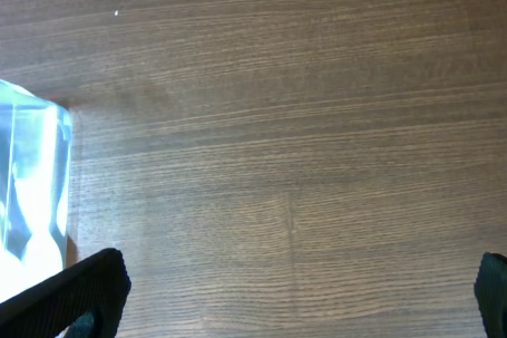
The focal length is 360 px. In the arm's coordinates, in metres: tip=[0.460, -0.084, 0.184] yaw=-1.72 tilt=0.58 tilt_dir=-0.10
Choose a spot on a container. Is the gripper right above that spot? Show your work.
Container: at (8, 126)
Where the gripper would land: (309, 216)
Gap right in the image ≈ -0.260 m
Gap up in the image ≈ 0.073 m
Image right, in the arm's axes = (cos(yaw), sin(yaw)) = (cos(-1.72), sin(-1.72)) = (-0.149, -0.989)
Image up, in the arm's axes = (-sin(yaw), cos(yaw)) = (0.989, -0.149)
Move = gap right * image right + gap up * image up = -0.260 * (-0.149, -0.989) + 0.073 * (0.989, -0.149) = (0.111, 0.246) m
Target = tip + move = (0.460, -0.084) + (0.111, 0.246) = (0.571, 0.162) m
Distance to move = sqrt(0.111^2 + 0.246^2) = 0.270 m
Lined up (within 0.02 m)? 0.270 >= 0.02, so no
